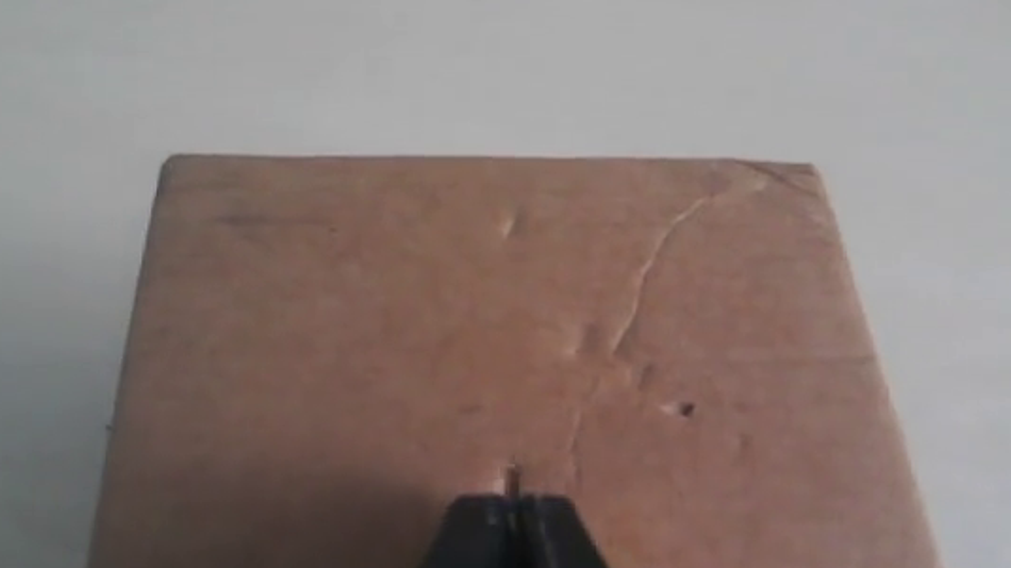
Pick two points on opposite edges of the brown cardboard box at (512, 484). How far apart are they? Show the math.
Real span ≈ 13.1 cm
Endpoints: (104, 484), (911, 484)
Apparent span = 911 - 104 = 807 px
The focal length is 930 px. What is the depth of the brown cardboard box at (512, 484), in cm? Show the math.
Depth = focal length * real span / apparent span = 930 * 13.1 / 807 = 15.1 cm
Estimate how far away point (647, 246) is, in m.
0.18
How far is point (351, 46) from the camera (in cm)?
34.8
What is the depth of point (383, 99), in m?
0.34
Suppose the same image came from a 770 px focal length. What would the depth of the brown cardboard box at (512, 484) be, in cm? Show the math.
Depth = focal length * real span / apparent span = 770 * 13.1 / 807 = 12.5 cm
